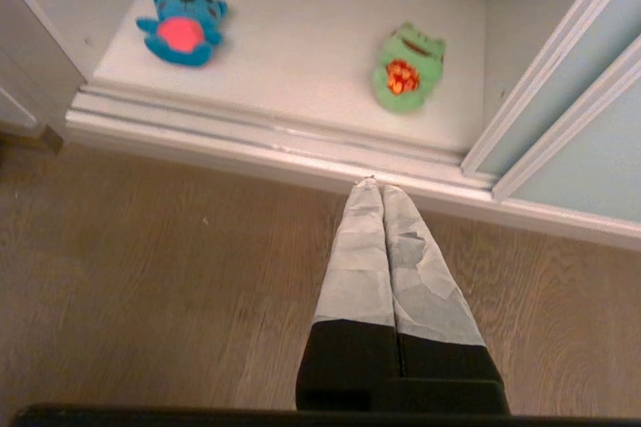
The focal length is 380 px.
If the arms must not cross, with one working from the image's left and the other from its right, which object goes to the left arm, the green frog plush at (409, 67) or the blue plush at (200, 18)? Return JSON.
Answer:
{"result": "the blue plush"}
The arm must reach the green frog plush at (409, 67), starting from the blue plush at (200, 18); which direction across the image is that, right or left? Return JSON.
Answer:
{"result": "right"}
